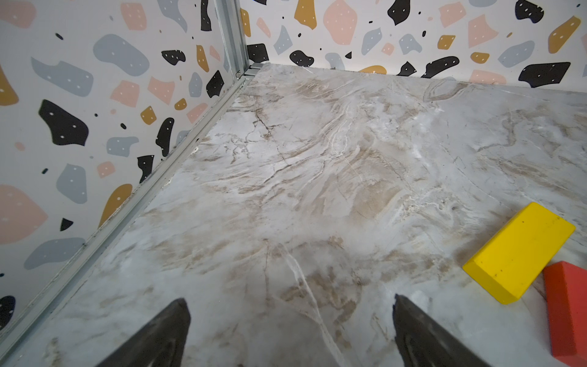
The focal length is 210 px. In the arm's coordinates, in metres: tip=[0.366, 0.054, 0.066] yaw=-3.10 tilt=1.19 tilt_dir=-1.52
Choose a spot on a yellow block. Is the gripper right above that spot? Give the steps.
Yellow block: pixel (520, 250)
Where the gripper would land: (291, 332)
Gap right in the picture ≈ 0.170 m
Gap up in the picture ≈ 0.045 m
Picture right, in the arm's axes = (cos(yaw), sin(yaw)) = (cos(-3.10), sin(-3.10)) = (-0.999, -0.042)
Picture up, in the arm's axes = (-sin(yaw), cos(yaw)) = (0.042, -0.999)
Move = gap right × picture right + gap up × picture up = 0.170 × (-0.999, -0.042) + 0.045 × (0.042, -0.999) = (-0.168, -0.052) m
Target = tip + move = (0.366, 0.054) + (-0.168, -0.052) = (0.198, 0.002) m
Distance to move = √((-0.168)² + (-0.052)²) = 0.176 m
Lined up (within 0.02 m)? 0.176 ≥ 0.02, so no
